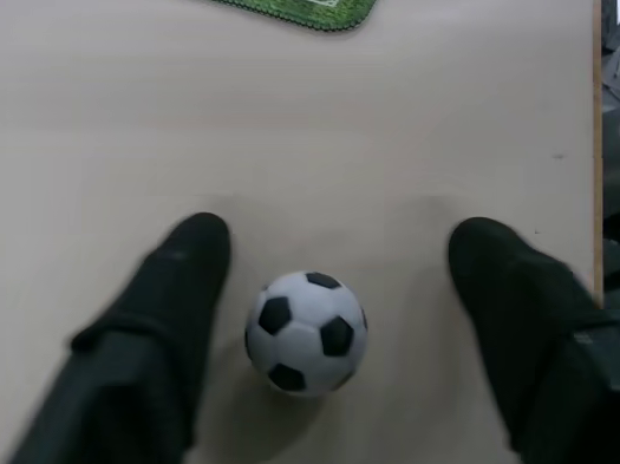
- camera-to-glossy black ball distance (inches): Glossy black ball not visible
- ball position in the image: <306, 332>
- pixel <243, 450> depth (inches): 4
